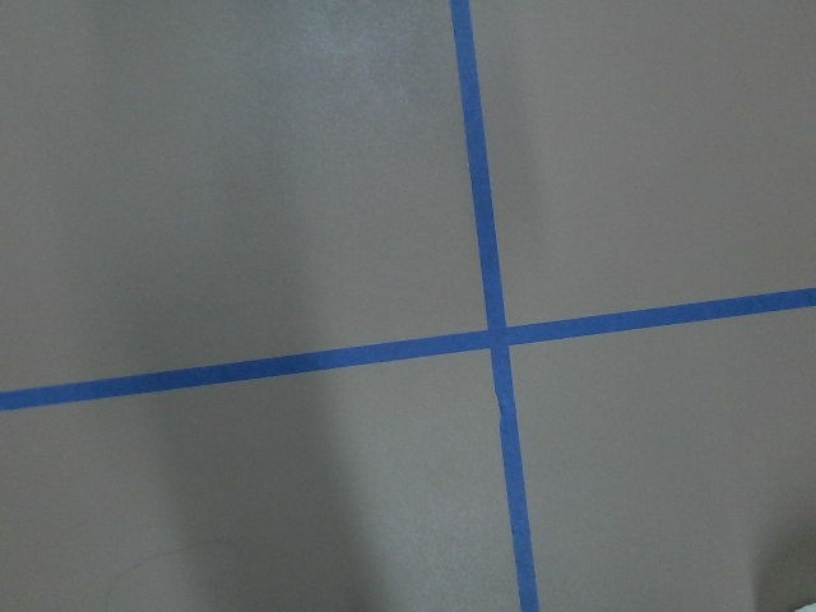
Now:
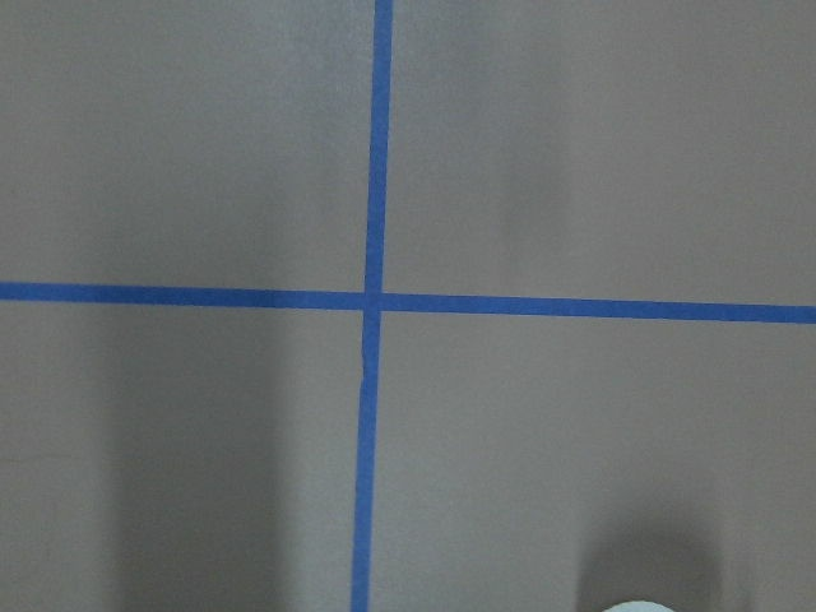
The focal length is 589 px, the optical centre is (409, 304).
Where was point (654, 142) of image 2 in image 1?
[767, 120]
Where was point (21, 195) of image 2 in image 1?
[129, 289]
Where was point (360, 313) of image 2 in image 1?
[487, 351]
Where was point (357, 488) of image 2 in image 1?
[513, 531]
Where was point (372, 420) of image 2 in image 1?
[518, 458]
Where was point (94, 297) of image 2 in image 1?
[219, 379]
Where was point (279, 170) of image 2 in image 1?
[382, 218]
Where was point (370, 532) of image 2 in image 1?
[533, 573]
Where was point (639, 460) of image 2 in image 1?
[800, 457]
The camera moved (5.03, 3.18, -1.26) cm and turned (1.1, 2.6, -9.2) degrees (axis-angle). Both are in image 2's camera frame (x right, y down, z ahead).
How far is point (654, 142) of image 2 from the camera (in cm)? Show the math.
Same point in image 1: (767, 120)
Lens distortion: small
Without the rotation = (767, 120) rotated by (-1.1, -2.6, 9.2) degrees = (753, 192)
Disparity in x = 753 - 654 = 99 px
Pixels from centre = 753 - 409 = 344 px
Depth = (focal length * move right - pixels from centre * move ahead) / disparity = (589 * 5.03 - 344 * (-1.26)) / 99 = (2962.67 - (-433.44)) / 99 = 3396.11 / 99 = 34.3 cm
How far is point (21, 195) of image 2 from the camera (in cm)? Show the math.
Same point in image 1: (129, 289)
Lens distortion: small
Without the rotation = (129, 289) rotated by (-1.1, -2.6, 9.2) degrees = (101, 252)
Disparity in x = 101 - 21 = 80 px
Pixels from centre = 101 - 409 = -308 px
Depth = (focal length * move right - pixels from centre * move ahead) / disparity = (589 * 5.03 - (-308) * (-1.26)) / 80 = (2962.67 - 388.08) / 80 = 2574.59 / 80 = 32.2 cm
